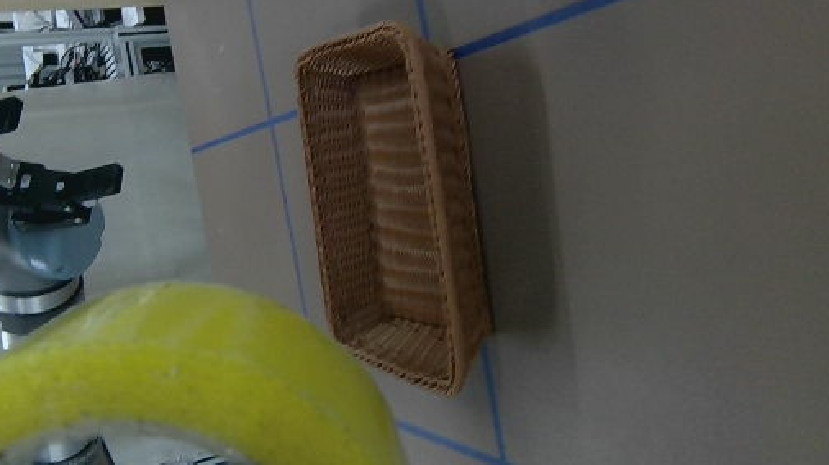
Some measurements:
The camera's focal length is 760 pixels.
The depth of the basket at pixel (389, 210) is 83.6 centimetres.
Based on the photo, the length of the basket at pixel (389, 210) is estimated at 34.3 centimetres.
